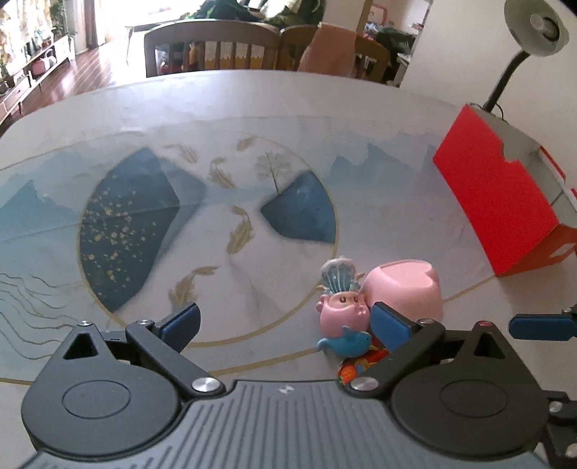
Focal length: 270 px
how much further is point (224,130) than the small blue dolphin at (346,342) from the cam
No need to be exact. -> About 14 centimetres.
How far away from the viewer does the desk at (252,108) sit? No need to be exact. -> About 34 centimetres.
So how far away from us is the pink figurine at (342,306) in this picture? No need to be exact. -> About 17 centimetres.
Say the depth of point (280,48). No need to be exact. -> About 73 centimetres.
how much further is point (500,286) than point (138,233) from the cam
No need to be exact. -> About 3 centimetres.
the depth at point (312,309)? No need to be exact. -> About 20 centimetres.
